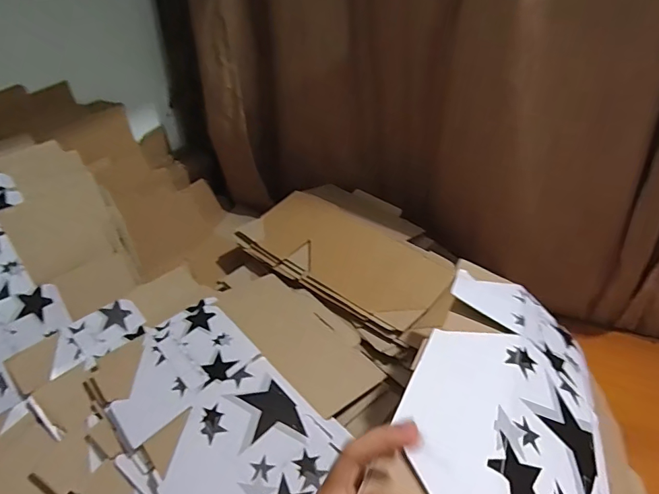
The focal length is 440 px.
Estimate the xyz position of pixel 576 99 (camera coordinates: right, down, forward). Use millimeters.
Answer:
(353, -212, 643)

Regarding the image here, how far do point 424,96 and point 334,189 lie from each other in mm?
312

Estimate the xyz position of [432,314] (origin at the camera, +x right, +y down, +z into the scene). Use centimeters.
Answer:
(16.8, 10.9, 73.0)

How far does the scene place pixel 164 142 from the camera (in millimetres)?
995

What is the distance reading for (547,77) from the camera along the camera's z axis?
63.9cm

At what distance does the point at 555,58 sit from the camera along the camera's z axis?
2.038ft

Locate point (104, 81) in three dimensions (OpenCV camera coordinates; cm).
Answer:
(-43.1, -31.8, 83.8)

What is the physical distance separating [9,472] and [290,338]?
1.309 feet

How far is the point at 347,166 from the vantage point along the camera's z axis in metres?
1.005

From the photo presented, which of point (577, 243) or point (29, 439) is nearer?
point (29, 439)

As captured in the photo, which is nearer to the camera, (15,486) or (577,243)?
(15,486)

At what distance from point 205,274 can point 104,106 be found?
1.242 feet

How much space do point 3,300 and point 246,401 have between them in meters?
0.361

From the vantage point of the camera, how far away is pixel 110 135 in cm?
83.2

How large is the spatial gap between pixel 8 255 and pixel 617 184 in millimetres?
904

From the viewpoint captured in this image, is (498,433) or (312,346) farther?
(312,346)

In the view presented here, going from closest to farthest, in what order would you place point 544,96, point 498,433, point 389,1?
point 498,433 → point 544,96 → point 389,1

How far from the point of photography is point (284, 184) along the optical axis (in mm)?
1043

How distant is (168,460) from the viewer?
552mm

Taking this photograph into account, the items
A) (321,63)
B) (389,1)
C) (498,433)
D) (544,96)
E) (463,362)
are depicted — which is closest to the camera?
(498,433)

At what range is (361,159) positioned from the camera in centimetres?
98.2

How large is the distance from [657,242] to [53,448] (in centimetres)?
91.5

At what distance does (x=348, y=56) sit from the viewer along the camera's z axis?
86.9 centimetres
